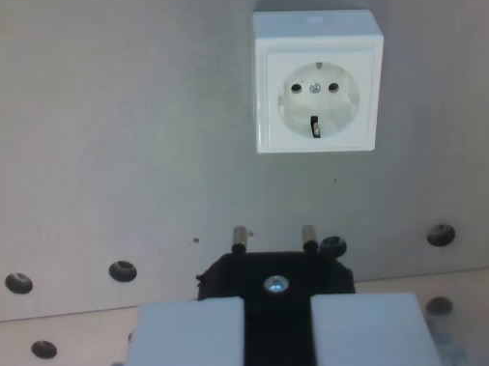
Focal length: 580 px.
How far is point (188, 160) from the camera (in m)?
0.35
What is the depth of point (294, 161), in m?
0.35
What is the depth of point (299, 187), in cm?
36.3
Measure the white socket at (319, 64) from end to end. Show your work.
Real span ≈ 7.3 cm
Opposite edges: (318, 12), (321, 151)
Apparent span = √((321 − 318)² + (151 − 12)²) = 139 px
